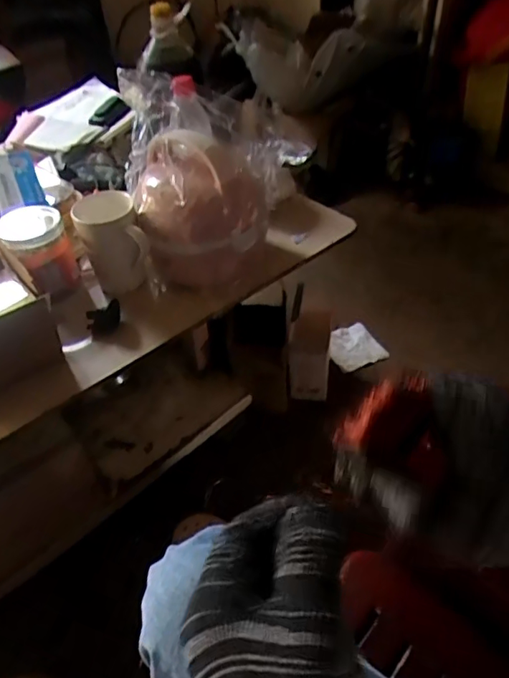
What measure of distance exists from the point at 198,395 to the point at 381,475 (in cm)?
77.1

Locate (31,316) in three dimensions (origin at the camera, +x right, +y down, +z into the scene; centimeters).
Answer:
(-26.2, -2.7, 61.6)

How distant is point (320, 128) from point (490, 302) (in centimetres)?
68.6

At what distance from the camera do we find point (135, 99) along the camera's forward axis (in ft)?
2.156

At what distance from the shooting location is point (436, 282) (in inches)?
49.90

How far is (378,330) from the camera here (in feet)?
3.902

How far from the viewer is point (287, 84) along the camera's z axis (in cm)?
143.5

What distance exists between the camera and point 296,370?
3.467 ft

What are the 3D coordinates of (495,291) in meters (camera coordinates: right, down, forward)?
(0.592, -0.117, 1.293)

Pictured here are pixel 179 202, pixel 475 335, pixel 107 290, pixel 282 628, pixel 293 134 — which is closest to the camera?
pixel 282 628

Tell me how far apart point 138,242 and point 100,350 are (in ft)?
0.475

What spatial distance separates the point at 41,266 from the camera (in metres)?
0.679

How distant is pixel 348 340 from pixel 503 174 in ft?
2.554

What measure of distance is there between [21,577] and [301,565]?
787mm

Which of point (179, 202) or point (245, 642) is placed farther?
point (179, 202)

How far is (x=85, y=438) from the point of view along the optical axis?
92.9 centimetres

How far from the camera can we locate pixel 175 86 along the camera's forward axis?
2.244 feet

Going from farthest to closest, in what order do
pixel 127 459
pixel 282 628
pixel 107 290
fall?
pixel 127 459 > pixel 107 290 > pixel 282 628

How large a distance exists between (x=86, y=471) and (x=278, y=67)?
114.4 cm

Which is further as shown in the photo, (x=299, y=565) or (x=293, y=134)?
(x=293, y=134)

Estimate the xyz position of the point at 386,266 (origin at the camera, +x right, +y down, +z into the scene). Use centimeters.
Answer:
(30.6, -16.9, 122.2)

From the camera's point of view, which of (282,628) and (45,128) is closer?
(282,628)

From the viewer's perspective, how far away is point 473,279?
4.280 feet
